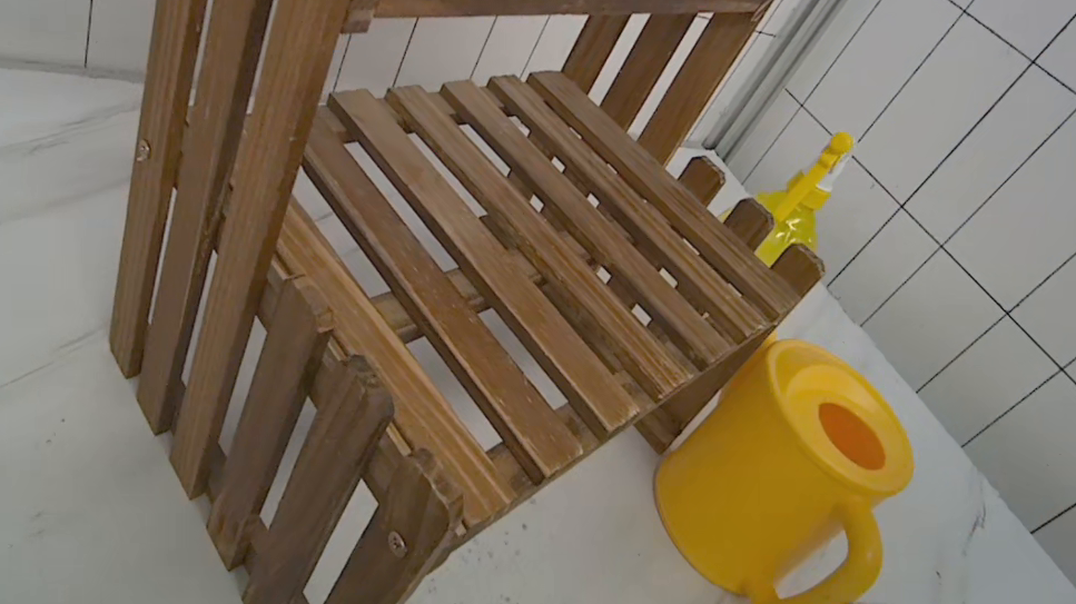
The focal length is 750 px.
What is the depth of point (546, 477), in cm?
26.2
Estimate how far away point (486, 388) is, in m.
0.273
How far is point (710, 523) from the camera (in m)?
0.430
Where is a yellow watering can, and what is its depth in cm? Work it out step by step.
Location: (786, 466)
Edges: (715, 584), (877, 394)
Size in pixels = sqrt((877 - 715)**2 + (584 - 394)**2) = 250 px
True size ~ 13.7 cm
Distance from the camera = focal length * true size / size in pixels = 750 * 13.7 / 250 = 41.1 cm
